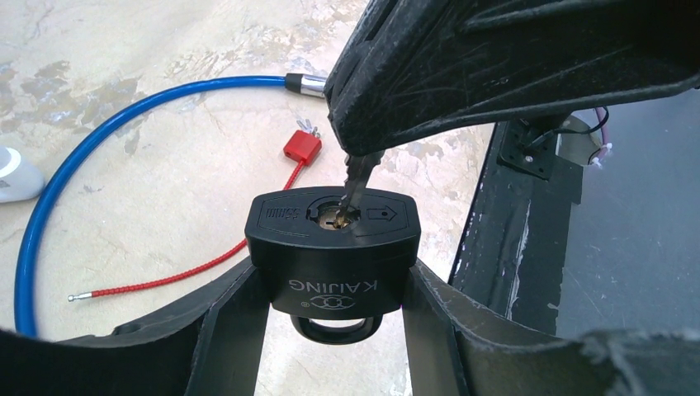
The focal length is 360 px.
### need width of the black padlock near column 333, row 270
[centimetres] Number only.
5.3

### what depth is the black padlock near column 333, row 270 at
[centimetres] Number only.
11.2

